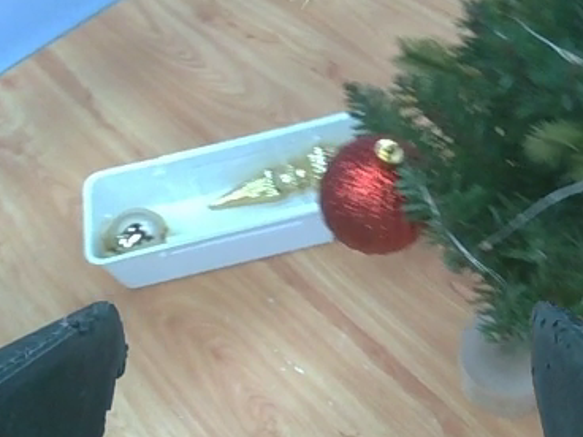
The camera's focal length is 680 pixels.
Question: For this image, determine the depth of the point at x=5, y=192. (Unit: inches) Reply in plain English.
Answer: The depth is 28.1 inches.

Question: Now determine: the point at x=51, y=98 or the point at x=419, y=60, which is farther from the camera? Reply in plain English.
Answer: The point at x=51, y=98, by depth.

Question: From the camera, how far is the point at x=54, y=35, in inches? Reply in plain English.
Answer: That's 35.3 inches.

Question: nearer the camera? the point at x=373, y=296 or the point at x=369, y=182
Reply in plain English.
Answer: The point at x=369, y=182 is in front.

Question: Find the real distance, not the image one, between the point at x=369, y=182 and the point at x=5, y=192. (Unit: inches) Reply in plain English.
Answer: Estimated: 20.5 inches.

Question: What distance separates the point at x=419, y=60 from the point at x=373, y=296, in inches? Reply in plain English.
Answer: 12.4 inches

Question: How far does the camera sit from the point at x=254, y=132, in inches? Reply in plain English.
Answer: Around 27.8 inches.

